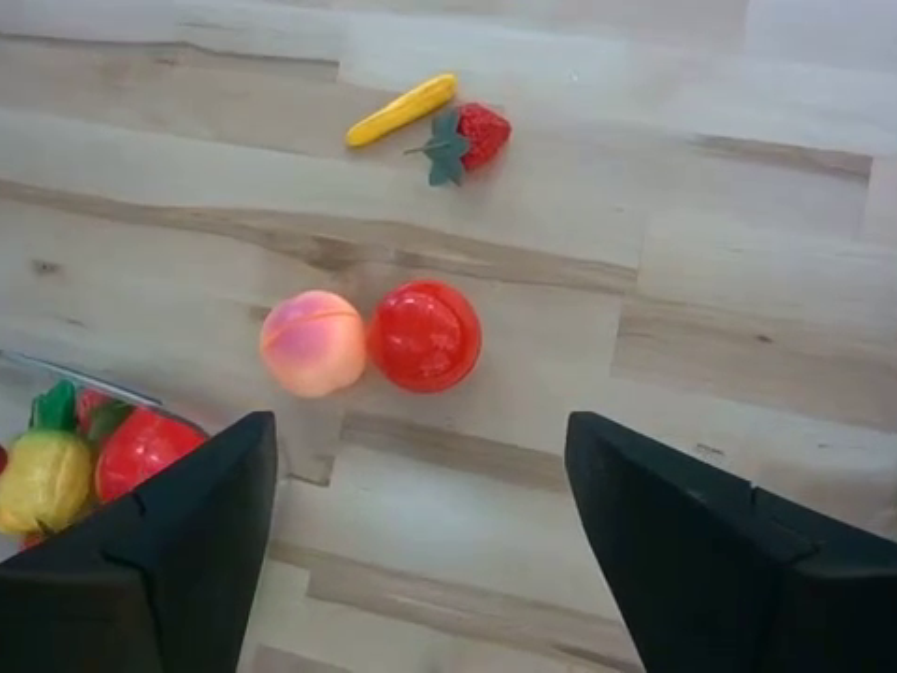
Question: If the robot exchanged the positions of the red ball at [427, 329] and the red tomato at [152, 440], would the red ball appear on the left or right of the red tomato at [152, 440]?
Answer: left

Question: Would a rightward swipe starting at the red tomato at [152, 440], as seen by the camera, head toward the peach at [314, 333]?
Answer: yes

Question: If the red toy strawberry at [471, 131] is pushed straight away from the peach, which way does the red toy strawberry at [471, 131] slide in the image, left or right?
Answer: right

